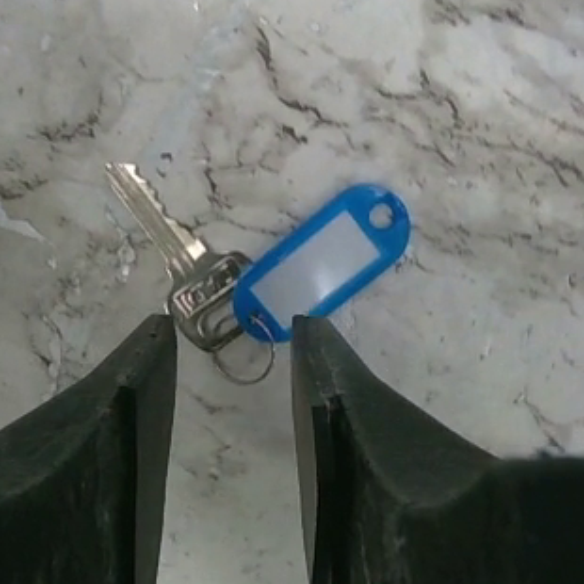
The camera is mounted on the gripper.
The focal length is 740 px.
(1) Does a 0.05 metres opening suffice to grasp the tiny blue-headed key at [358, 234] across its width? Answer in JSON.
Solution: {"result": true}
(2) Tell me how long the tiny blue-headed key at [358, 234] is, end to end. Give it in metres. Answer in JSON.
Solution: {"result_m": 0.05}
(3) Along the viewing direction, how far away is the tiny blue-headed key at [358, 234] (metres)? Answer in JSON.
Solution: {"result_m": 0.18}
